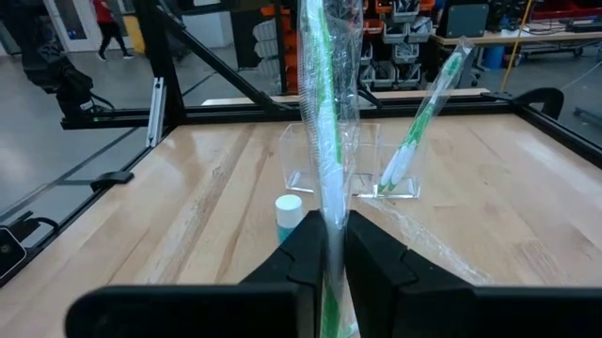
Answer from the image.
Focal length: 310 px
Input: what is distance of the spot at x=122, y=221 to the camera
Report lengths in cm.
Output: That's 38.7 cm.
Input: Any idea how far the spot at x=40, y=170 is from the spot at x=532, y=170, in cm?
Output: Estimated: 286.8 cm.
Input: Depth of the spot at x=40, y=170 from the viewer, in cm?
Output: That's 221.5 cm.
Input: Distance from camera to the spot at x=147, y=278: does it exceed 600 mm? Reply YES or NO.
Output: NO
